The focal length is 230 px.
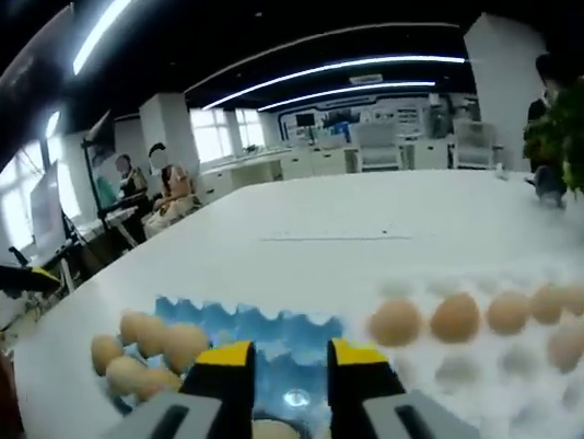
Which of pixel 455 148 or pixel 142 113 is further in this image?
pixel 142 113

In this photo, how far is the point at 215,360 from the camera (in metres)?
0.07

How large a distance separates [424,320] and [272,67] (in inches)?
197.20

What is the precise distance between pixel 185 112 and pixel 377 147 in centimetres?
375.0

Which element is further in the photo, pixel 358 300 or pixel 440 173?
pixel 440 173

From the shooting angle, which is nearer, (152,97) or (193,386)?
(193,386)

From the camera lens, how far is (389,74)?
4.90 meters

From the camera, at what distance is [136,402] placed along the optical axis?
104 mm

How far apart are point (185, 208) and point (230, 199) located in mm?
1419

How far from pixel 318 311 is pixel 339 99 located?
7.17 m

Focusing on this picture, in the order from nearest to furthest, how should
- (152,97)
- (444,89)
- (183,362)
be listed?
1. (183,362)
2. (152,97)
3. (444,89)

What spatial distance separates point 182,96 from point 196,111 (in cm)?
124.2

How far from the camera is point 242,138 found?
5.88 m

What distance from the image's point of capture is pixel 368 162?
2293 millimetres

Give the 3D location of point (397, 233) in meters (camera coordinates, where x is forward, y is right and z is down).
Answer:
(0.364, 0.181, 0.022)

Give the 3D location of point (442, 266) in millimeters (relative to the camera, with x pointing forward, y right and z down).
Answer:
(250, 198, 58)

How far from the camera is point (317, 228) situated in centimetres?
45.4

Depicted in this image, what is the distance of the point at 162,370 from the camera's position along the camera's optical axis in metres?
0.12

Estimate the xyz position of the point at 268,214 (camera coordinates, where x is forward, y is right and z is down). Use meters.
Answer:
(0.613, -0.063, -0.015)

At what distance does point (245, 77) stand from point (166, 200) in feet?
11.76

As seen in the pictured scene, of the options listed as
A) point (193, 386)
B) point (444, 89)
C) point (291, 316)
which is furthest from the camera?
point (444, 89)

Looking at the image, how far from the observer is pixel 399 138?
87.07 inches

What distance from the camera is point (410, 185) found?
620 millimetres
